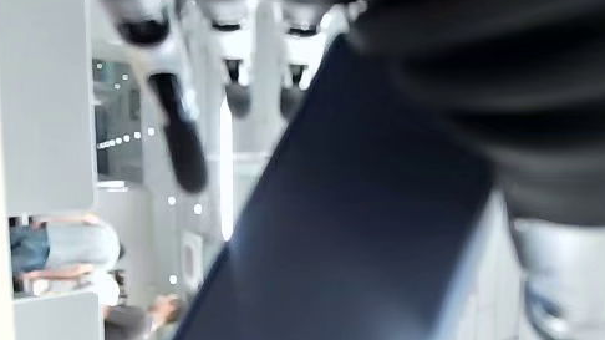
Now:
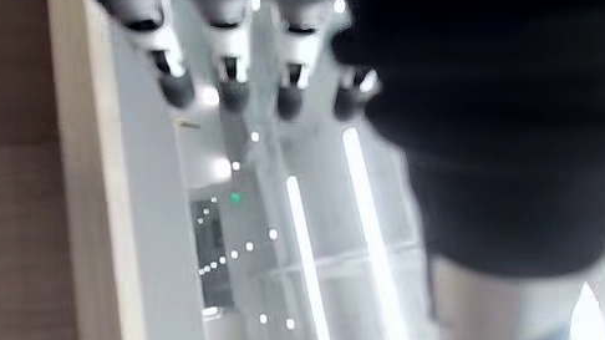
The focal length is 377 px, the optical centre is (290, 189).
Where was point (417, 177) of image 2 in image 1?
on the gripper
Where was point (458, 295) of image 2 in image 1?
on the gripper
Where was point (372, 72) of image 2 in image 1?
on the gripper
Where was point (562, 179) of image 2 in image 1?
on the gripper
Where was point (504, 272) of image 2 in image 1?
on the gripper
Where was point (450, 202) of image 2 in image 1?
on the gripper
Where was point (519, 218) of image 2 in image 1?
on the gripper
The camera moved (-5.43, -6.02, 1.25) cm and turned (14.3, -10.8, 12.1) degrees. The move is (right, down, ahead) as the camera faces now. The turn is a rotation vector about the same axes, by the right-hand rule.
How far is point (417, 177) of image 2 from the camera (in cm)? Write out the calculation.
Same point in image 1: it moves with the camera, so can't triangulate
Depth by eye ≈ 7.0 cm
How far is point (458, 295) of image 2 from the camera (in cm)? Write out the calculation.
Same point in image 1: it moves with the camera, so can't triangulate
Depth by eye ≈ 7.9 cm
